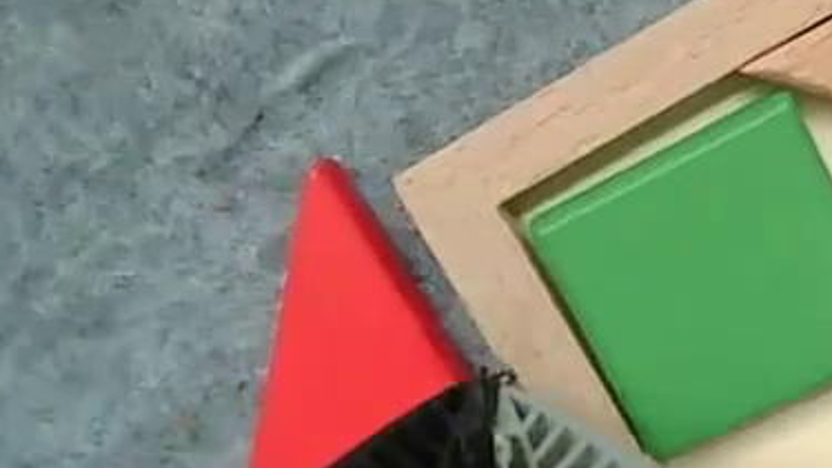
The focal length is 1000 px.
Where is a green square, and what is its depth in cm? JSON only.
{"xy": [711, 269], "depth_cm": 12.4}
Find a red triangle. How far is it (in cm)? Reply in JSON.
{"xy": [364, 351], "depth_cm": 13.1}
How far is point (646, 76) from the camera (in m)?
0.12
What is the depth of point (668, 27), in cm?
12.0
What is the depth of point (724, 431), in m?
0.13
